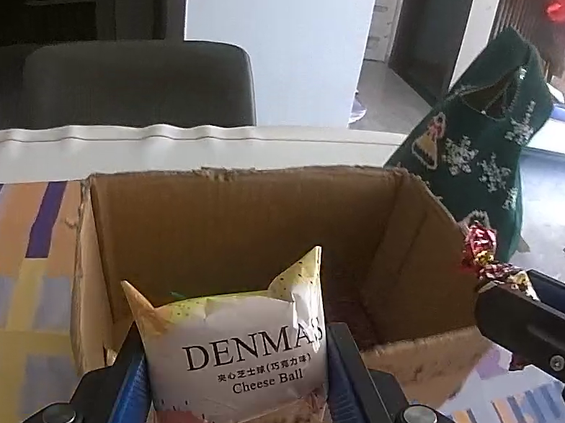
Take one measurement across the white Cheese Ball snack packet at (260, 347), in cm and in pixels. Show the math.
Physical size: about 4.4 cm
Opposite edges: (148, 368), (324, 336)
Size in the image = sqrt((324 - 148)^2 + (368 - 336)^2) = 179 px
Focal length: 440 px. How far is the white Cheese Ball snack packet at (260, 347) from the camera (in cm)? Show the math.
Depth = focal length * physical size / size in the image = 440 * 4.4 / 179 = 10.8 cm
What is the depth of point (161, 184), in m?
0.279
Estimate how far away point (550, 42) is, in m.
2.034
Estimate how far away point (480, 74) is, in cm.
37.9
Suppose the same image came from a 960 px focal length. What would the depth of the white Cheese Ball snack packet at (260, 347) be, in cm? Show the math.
Depth = focal length * physical size / size in the image = 960 * 4.4 / 179 = 23.6 cm
